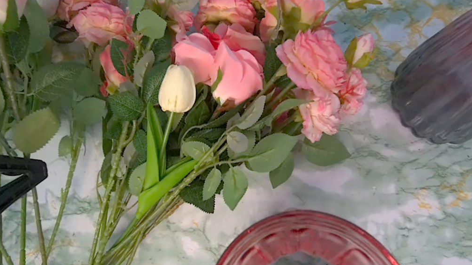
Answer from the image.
(1) Hey, how wide's the white tulip bud near (177, 88)?
Solution: Approx. 34mm.
(2) Please report the distance between the lens and the white tulip bud near (177, 88).
Solution: Approx. 300mm.
